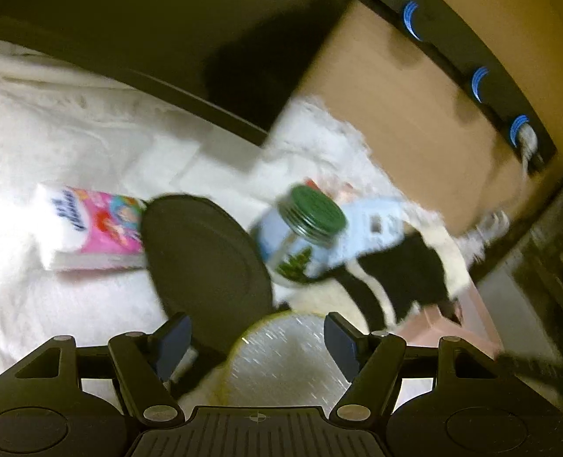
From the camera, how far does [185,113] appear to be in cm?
33.7

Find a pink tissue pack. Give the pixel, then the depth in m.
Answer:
[93, 230], 0.182 m

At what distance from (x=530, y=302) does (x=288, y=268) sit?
488mm

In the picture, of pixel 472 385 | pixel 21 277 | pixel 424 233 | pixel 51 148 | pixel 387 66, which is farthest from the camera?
pixel 387 66

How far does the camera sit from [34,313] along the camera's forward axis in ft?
0.494

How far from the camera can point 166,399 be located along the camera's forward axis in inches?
2.50

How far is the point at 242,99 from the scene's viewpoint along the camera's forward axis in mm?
295

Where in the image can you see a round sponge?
(286, 365)

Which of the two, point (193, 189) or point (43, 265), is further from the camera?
point (193, 189)

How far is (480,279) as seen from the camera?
1.876 ft

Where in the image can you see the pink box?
(448,331)

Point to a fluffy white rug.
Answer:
(14,160)

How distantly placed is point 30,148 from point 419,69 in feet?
1.592

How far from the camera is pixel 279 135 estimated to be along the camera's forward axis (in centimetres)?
39.0

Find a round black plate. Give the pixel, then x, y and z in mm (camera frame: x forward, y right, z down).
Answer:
[207, 265], at (242, -55, 28)

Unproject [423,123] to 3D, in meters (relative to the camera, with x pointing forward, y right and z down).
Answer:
(0.467, 0.224, -0.167)

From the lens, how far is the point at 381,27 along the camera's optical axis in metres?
0.378

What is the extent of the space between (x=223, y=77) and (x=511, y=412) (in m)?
0.311

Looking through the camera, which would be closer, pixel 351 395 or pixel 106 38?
pixel 351 395

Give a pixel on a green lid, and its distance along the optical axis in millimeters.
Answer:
(317, 210), 294 millimeters

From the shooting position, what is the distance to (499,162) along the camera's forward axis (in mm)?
515

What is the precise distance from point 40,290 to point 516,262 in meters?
0.704

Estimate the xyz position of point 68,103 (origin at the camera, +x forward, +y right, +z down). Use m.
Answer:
(0.279, -0.224, -0.137)
